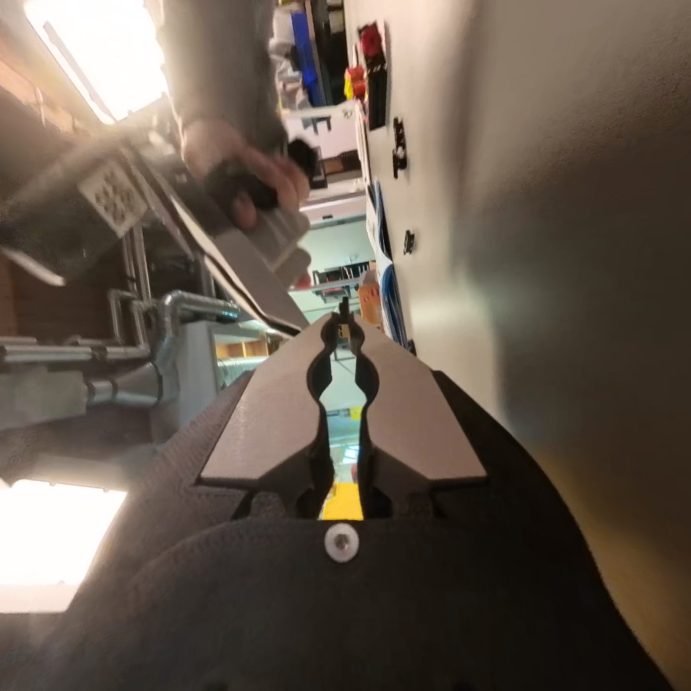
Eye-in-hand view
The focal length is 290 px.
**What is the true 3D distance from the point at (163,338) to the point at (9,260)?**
Just about 111cm.

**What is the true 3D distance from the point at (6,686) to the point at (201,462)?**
Just about 290cm.

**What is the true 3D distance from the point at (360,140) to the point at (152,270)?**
Just about 369cm.

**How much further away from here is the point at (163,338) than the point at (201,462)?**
About 273cm further away.

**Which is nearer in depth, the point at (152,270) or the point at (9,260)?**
Closer: the point at (9,260)

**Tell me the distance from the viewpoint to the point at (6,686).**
About 153cm from the camera.

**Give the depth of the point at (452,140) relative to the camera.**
11cm, roughly.

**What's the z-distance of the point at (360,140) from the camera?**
About 55cm from the camera.

